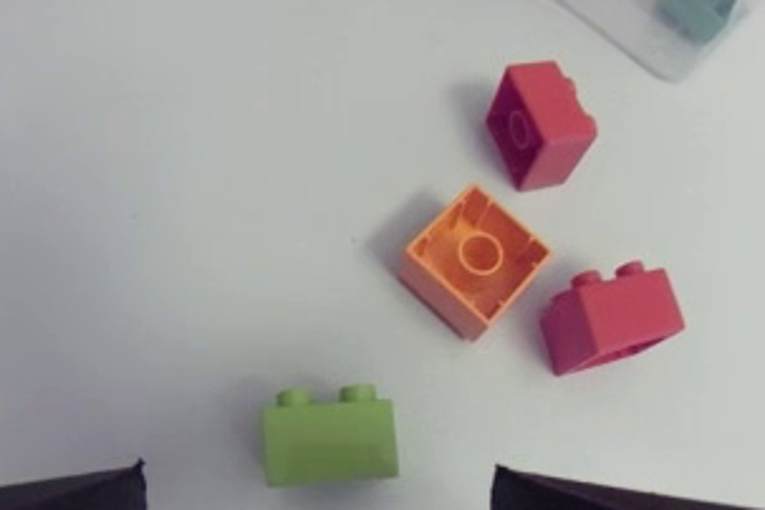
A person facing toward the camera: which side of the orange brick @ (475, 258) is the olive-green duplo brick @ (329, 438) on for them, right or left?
right
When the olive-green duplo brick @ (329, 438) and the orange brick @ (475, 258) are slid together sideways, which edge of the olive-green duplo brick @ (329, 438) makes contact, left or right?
right
